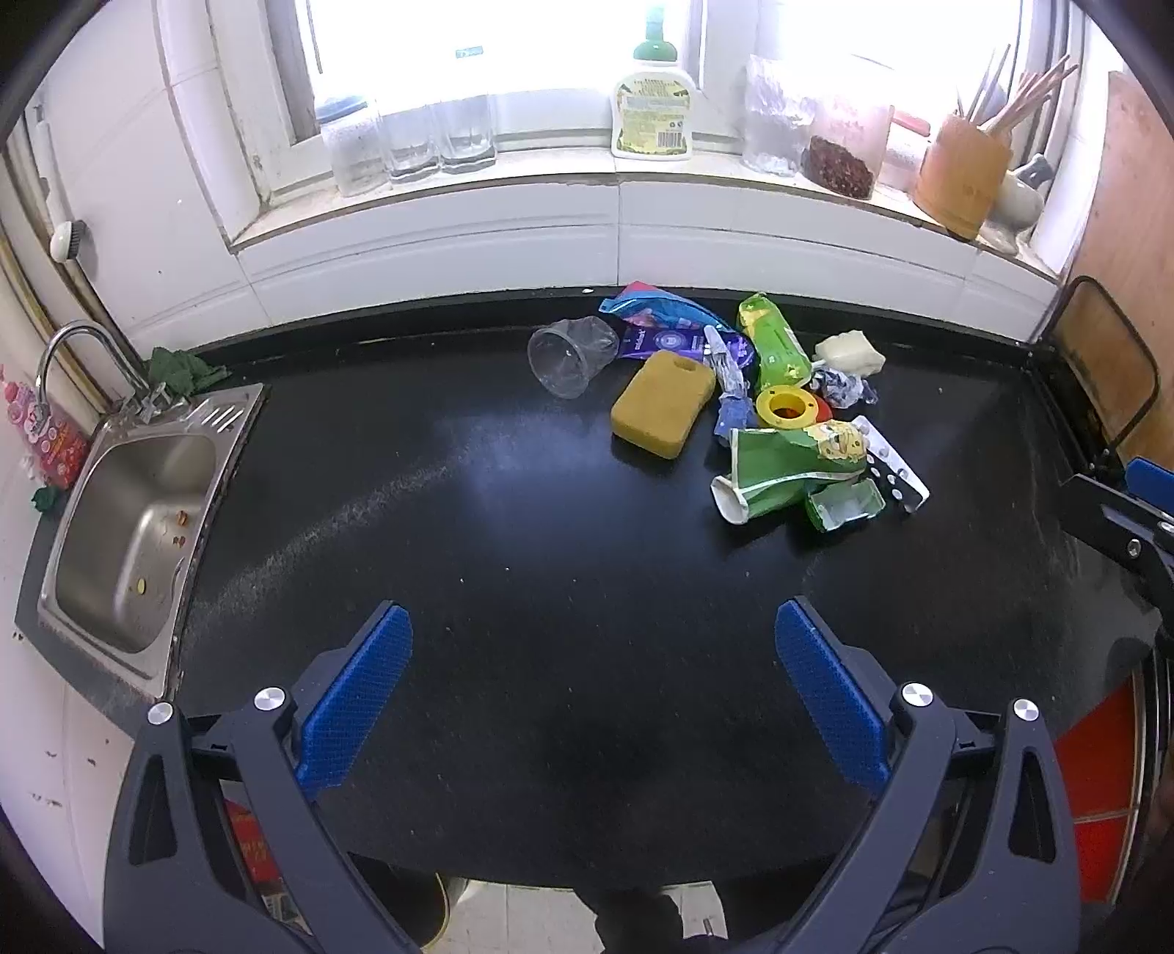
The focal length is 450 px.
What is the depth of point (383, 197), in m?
0.343
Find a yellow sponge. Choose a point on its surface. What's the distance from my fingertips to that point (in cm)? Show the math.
Where the fingertips would meet: pixel (586, 594), depth ≈ 13.1 cm
Yellow sponge: pixel (654, 415), depth ≈ 36.1 cm
Forward = object depth - fingertip depth = 36.1 - 13.1 = 23.0 cm
Right of the fingertips ≈ 5.4 cm
Down from the fingertips ≈ -8.5 cm
Straight-line distance = sqrt(forward^2 + right^2 + down^2) = sqrt(23.0^2 + 5.4^2 + (-8.5)^2) = 25.1 cm
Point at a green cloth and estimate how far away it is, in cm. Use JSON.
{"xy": [205, 376], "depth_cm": 45.8}
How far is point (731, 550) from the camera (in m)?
0.325
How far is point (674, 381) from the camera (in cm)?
38.1
